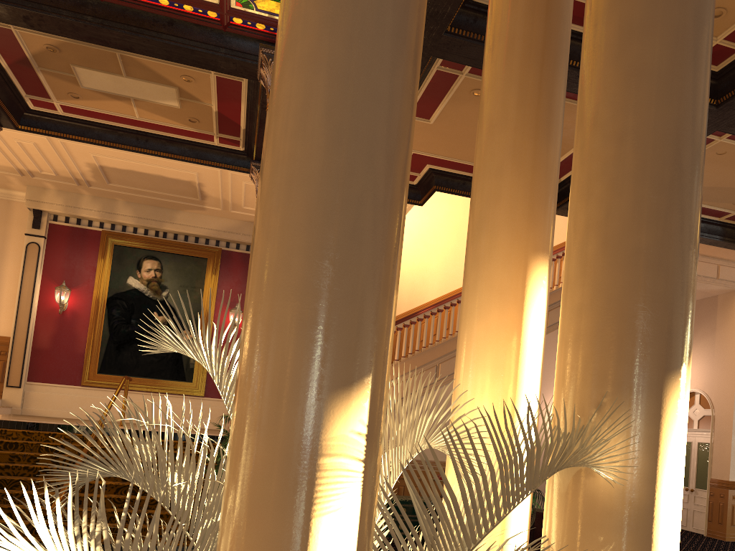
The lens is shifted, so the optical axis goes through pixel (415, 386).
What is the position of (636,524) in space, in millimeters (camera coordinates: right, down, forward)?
(536, 333, 1509)

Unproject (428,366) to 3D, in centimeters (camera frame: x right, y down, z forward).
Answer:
(23, -38, 1208)

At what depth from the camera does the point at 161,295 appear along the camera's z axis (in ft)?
46.1

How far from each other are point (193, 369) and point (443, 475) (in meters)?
13.5

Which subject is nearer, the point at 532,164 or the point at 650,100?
the point at 650,100

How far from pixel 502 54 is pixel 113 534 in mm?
7695

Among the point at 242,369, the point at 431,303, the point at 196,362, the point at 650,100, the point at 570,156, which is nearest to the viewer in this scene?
the point at 242,369

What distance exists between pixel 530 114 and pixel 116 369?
43.8 feet

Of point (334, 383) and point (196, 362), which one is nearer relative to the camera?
point (334, 383)

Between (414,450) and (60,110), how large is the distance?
1012 cm

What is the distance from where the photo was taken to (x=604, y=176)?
162 centimetres

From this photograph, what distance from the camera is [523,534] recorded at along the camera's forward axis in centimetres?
235

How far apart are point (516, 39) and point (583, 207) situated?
1.17 metres

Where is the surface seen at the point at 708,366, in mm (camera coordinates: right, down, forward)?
(7014, -474, 15031)

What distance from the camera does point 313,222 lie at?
4.33 ft

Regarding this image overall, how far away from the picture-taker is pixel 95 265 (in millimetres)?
13714

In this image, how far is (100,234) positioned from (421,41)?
14348 millimetres

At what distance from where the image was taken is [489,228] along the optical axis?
2.40 meters

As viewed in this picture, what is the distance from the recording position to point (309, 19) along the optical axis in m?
1.37

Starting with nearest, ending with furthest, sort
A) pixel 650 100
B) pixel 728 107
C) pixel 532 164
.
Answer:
1. pixel 650 100
2. pixel 532 164
3. pixel 728 107

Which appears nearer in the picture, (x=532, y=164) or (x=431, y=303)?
(x=532, y=164)

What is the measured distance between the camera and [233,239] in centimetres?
1422

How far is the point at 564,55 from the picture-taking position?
2.49m
